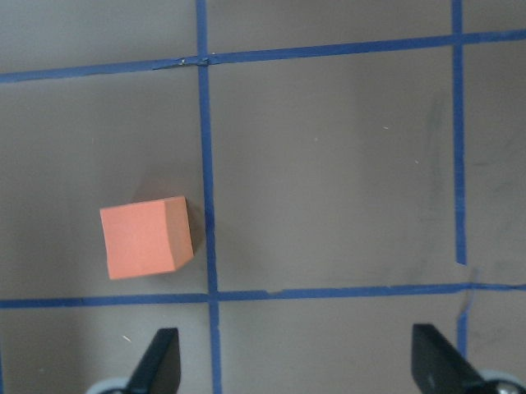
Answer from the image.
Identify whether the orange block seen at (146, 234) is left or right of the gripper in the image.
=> From what I can see, left.
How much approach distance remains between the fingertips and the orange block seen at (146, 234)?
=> Still 16.3 centimeters.
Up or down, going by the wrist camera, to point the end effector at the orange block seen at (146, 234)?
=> Up, in its own frame.
